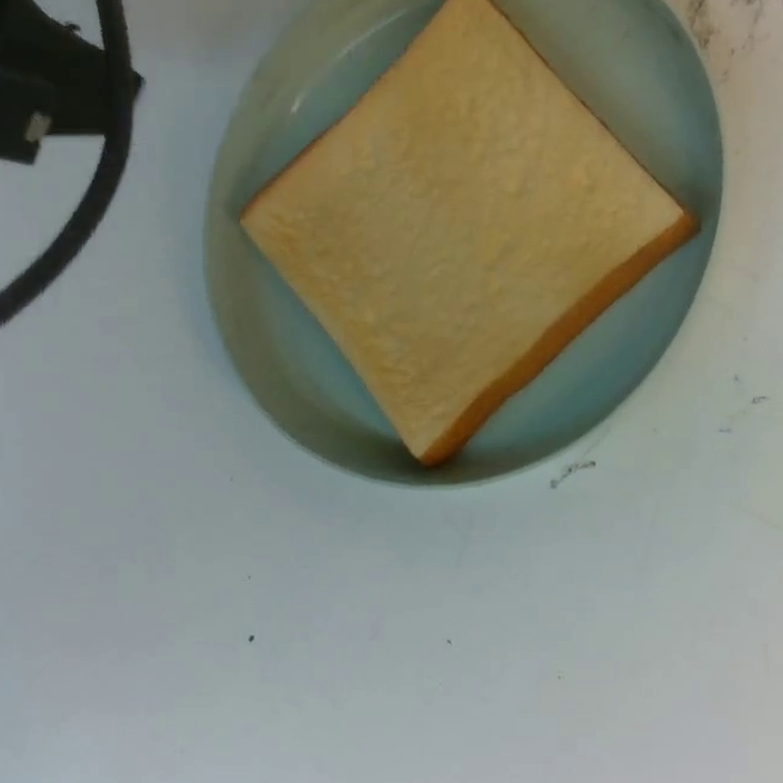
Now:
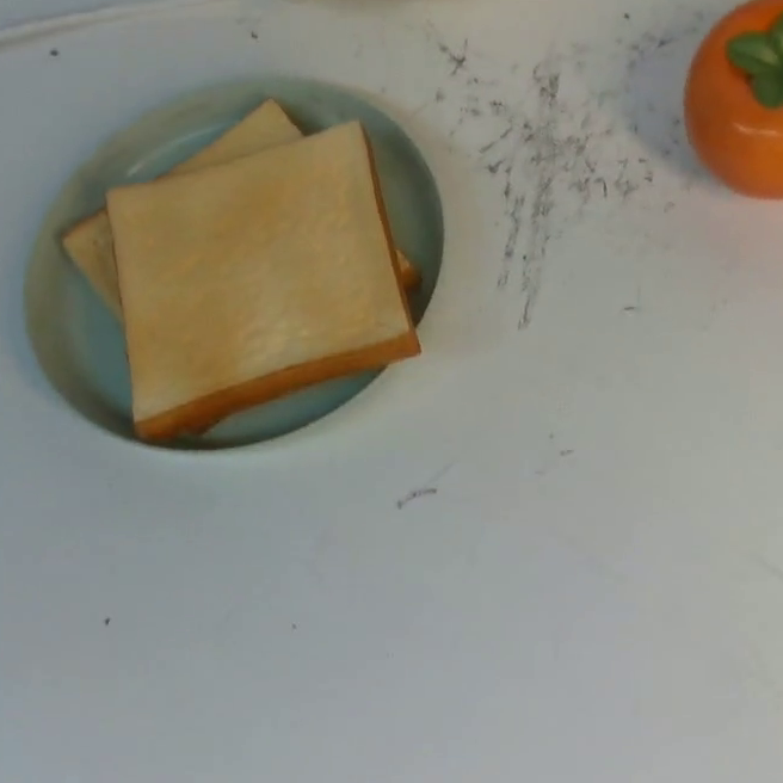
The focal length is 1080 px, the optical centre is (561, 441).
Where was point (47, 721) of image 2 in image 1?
[205, 758]
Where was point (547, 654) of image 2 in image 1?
[757, 678]
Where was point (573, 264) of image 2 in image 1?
[748, 119]
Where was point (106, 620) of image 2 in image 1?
[247, 641]
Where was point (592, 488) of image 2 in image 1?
out of view
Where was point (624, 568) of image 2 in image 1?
out of view
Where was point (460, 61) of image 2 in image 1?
out of view
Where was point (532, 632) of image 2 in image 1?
[736, 648]
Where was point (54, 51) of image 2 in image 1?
out of view
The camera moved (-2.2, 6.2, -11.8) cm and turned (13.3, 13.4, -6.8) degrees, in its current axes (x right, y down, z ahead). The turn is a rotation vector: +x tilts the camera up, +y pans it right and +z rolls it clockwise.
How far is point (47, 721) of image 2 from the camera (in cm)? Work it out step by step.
In image 1: (205, 758)
Lens distortion: small
Corrected for the turn = (205, 758) rotated by (-13.3, -13.4, 6.8) degrees = (-228, 1045)
Parallax in y = 1045 − 721 = 324 px
Pixels from centre = 1045 − 441 = 604 px
Depth = (focal length × move down − pixels from centre × move ahead) / parallax = (1080 × 6.2 − 604 × (-11.8)) / 324 = (6696 − (-7127.2)) / 324 = 13823.2 / 324 = 42.7 cm
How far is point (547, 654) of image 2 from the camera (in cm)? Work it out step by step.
In image 1: (757, 678)
Lens distortion: small
Corrected for the turn = (757, 678) rotated by (-13.3, -13.4, 6.8) degrees = (460, 964)
Parallax in y = 964 − 654 = 310 px
Pixels from centre = 964 − 441 = 523 px
Depth = (focal length × move down − pixels from centre × move ahead) / parallax = (1080 × 6.2 − 523 × (-11.8)) / 310 = (6696 − (-6171.4)) / 310 = 12867.4 / 310 = 41.5 cm
